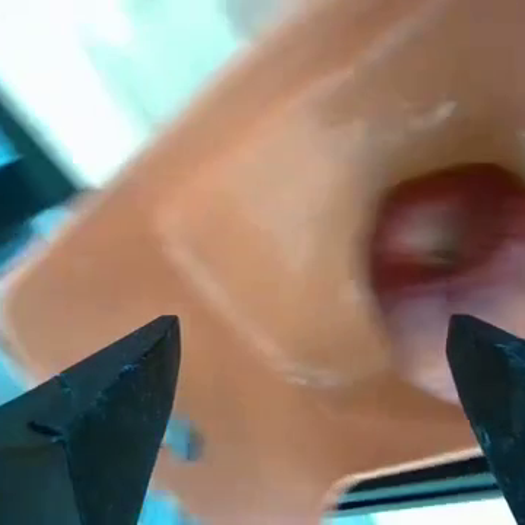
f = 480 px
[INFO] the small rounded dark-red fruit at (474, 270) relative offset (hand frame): right by 0.044 m, then up by 0.006 m, then forward by 0.031 m
